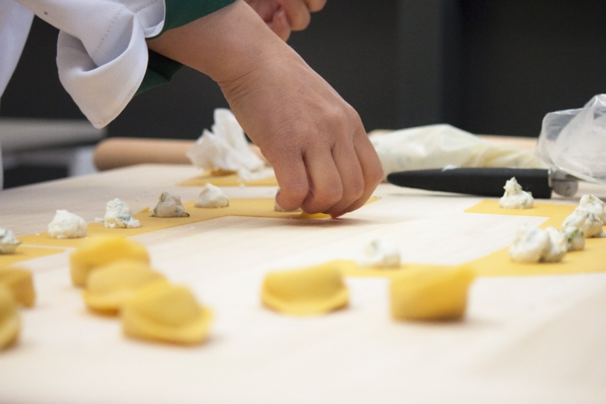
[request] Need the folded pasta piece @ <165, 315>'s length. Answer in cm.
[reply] 4.1 centimeters
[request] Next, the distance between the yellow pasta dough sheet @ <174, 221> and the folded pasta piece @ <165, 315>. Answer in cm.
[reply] 26.3 centimeters
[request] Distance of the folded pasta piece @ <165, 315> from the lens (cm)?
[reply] 53.4 centimeters
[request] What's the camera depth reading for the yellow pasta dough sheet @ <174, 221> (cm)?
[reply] 79.4 centimeters
